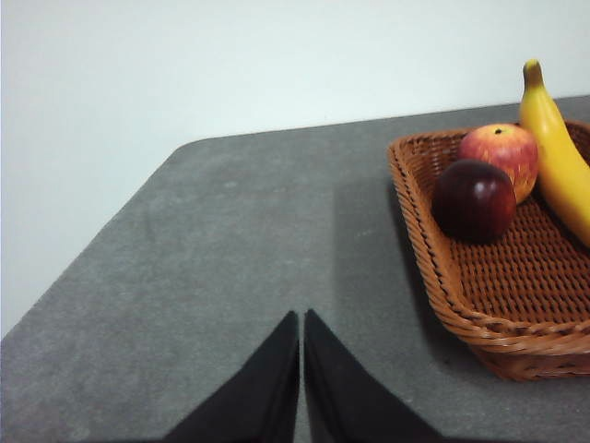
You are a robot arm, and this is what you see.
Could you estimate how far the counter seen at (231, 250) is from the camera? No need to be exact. 41 cm
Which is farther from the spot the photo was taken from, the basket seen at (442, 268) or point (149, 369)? Point (149, 369)
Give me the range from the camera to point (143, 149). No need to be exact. 74 cm
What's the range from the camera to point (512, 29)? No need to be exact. 63 cm
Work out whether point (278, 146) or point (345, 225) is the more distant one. Point (278, 146)
